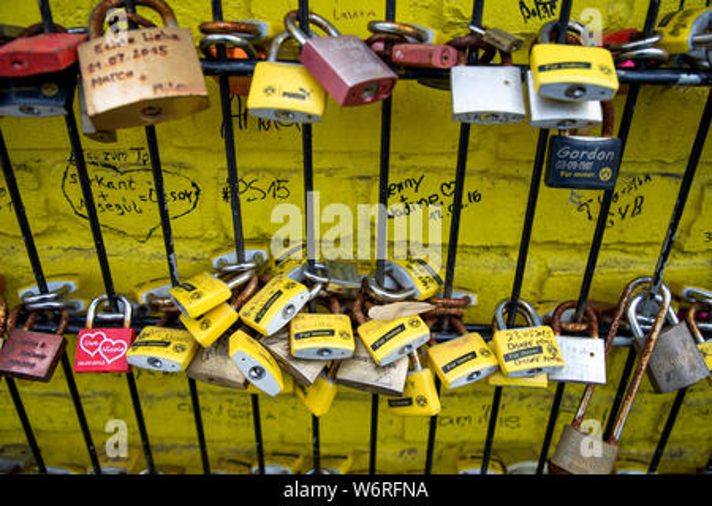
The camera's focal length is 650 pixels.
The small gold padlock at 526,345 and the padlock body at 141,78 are 311 millimetres apart.
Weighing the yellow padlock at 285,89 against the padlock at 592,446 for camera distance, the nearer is the yellow padlock.
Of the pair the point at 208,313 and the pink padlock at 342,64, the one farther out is the point at 208,313.
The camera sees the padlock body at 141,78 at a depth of 364 millimetres.
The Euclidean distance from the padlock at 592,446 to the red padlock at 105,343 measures 380 millimetres.
